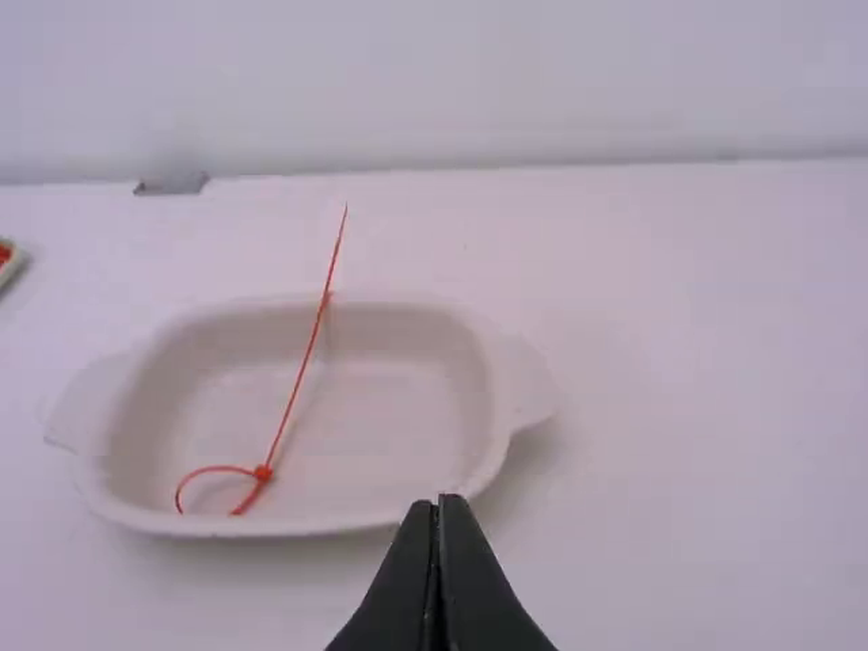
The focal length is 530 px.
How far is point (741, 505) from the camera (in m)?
0.254
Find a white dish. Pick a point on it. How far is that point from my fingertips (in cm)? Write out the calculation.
Where the fingertips would meet: at (439, 526), depth ~ 9.5 cm
White dish: at (417, 392), depth ~ 30.6 cm
Ahead = object depth - fingertip depth = 30.6 - 9.5 = 21.1 cm
Right of the fingertips ~ -1.1 cm
Down from the fingertips ~ 0.0 cm
Total distance = sqrt(ahead**2 + right**2 + down**2) = sqrt(21.1**2 + (-1.1)**2 + 0.0**2) = 21.1 cm
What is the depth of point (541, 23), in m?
0.466
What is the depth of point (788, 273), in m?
0.391
